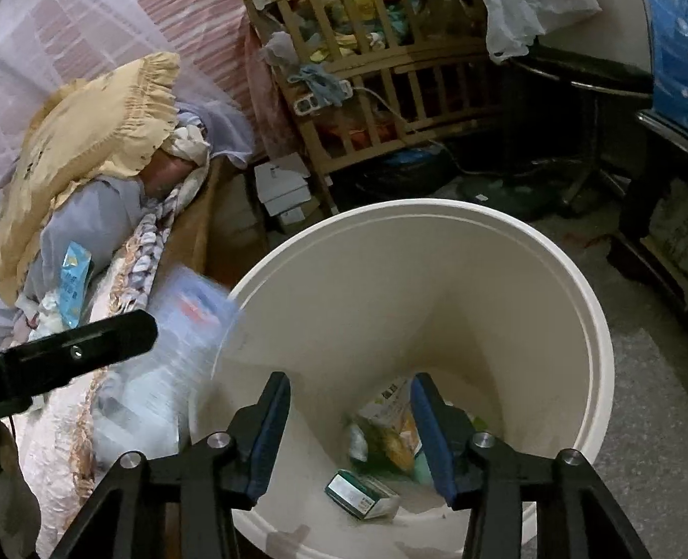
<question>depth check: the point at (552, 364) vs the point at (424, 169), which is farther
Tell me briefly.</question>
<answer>The point at (424, 169), by depth.</answer>
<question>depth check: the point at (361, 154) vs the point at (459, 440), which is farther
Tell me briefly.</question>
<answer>The point at (361, 154), by depth.</answer>
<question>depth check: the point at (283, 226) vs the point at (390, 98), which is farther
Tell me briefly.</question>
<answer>The point at (283, 226), by depth.</answer>
